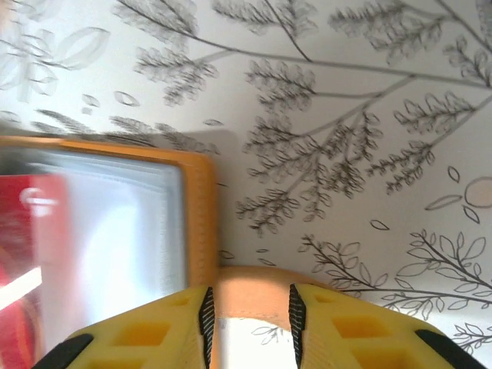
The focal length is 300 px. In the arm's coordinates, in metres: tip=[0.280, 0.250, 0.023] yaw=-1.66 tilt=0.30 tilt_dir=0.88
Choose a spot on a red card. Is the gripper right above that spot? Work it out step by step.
Red card: pixel (31, 231)
Going straight down, the gripper lands at: (258, 280)
Gap right in the picture ~ -0.078 m
Gap up in the picture ~ 0.017 m
Picture right, in the arm's axes = (cos(yaw), sin(yaw)) = (cos(-1.66), sin(-1.66)) = (-0.089, -0.996)
Picture up, in the arm's axes = (-sin(yaw), cos(yaw)) = (0.996, -0.089)
Move = gap right * picture right + gap up * picture up = -0.078 * (-0.089, -0.996) + 0.017 * (0.996, -0.089) = (0.024, 0.076) m
New position = tip + move = (0.280, 0.250) + (0.024, 0.076) = (0.304, 0.326) m
Distance to move = sqrt(0.024**2 + 0.076**2) = 0.080 m
Lined up (within 0.02 m)? 0.080 >= 0.02, so no
